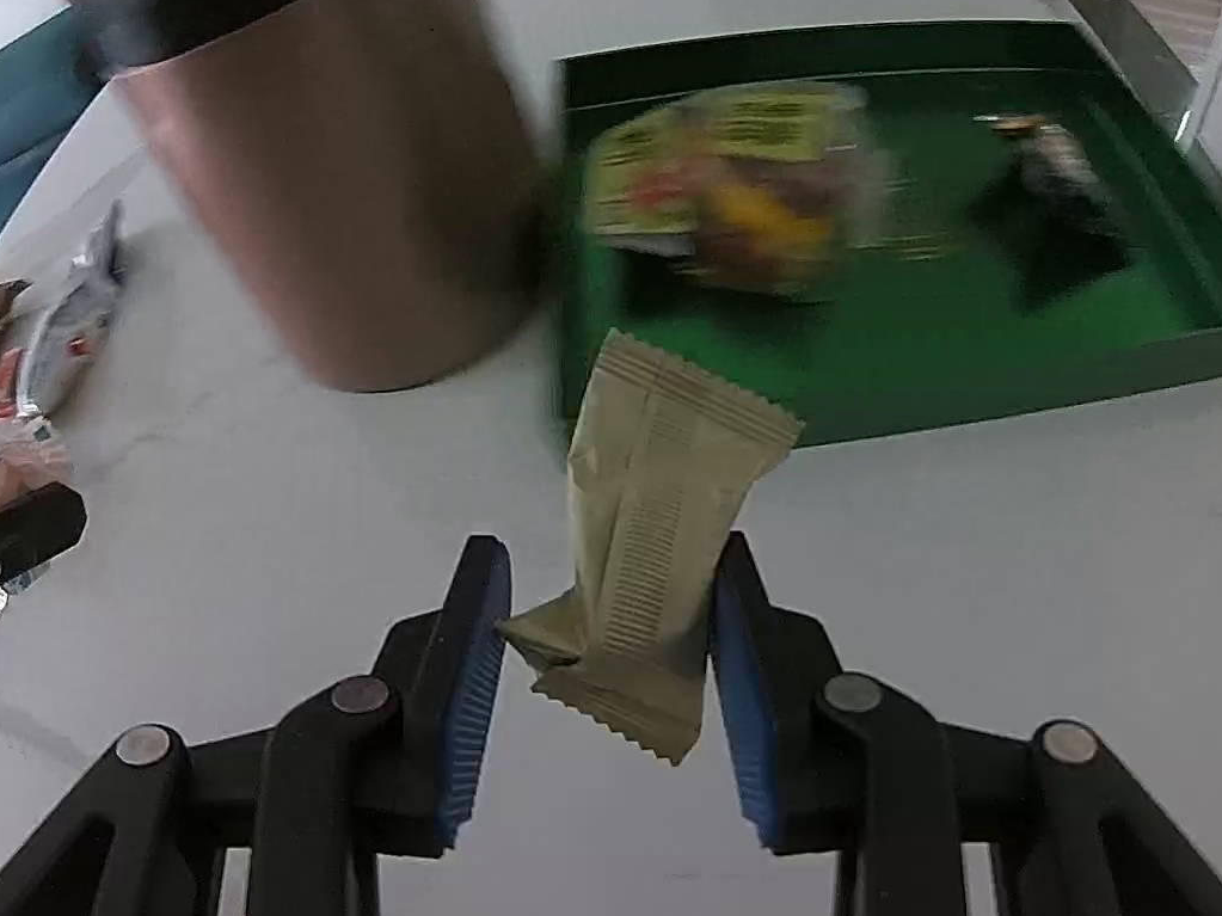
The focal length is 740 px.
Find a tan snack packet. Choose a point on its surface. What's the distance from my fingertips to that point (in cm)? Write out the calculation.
Where the fingertips would meet: pixel (608, 567), depth ≈ 12.9 cm
Tan snack packet: pixel (662, 522), depth ≈ 10.7 cm
Ahead = object depth − fingertip depth = 10.7 − 12.9 = -2.2 cm
Right of the fingertips ≈ 0.8 cm
Down from the fingertips ≈ -1.3 cm
Total distance = √(ahead² + right² + down²) = √((-2.2)² + 0.8² + (-1.3)²) = 2.7 cm
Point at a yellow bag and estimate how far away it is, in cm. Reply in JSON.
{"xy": [734, 186], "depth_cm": 25.4}
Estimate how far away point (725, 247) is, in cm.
26.5
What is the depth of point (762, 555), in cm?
22.9
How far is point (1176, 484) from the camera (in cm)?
20.8
